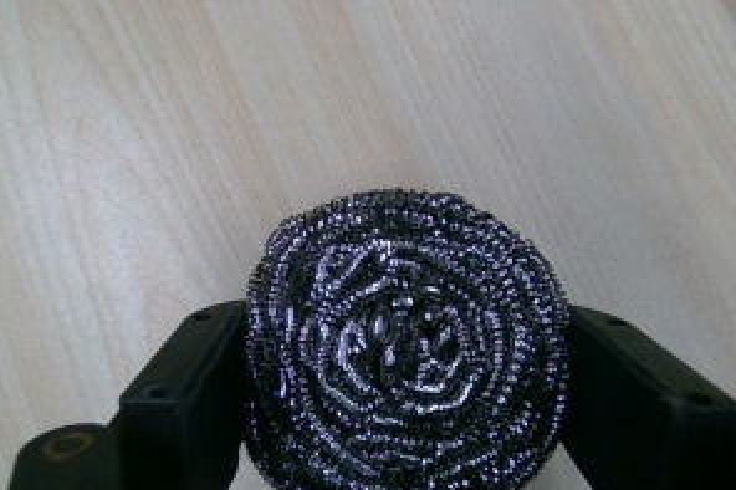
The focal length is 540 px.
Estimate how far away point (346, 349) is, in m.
0.07
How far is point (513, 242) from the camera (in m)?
0.08
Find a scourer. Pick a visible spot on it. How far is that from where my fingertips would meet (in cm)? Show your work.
Where the fingertips would meet: pixel (390, 329), depth ≈ 11.2 cm
Scourer: pixel (409, 349), depth ≈ 7.0 cm
Forward = object depth − fingertip depth = 7.0 − 11.2 = -4.2 cm
Right of the fingertips ≈ -0.1 cm
Down from the fingertips ≈ 0.0 cm
Straight-line distance = √(forward² + right² + down²) = √((-4.2)² + (-0.1)² + 0.0²) = 4.2 cm
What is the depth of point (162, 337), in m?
0.12
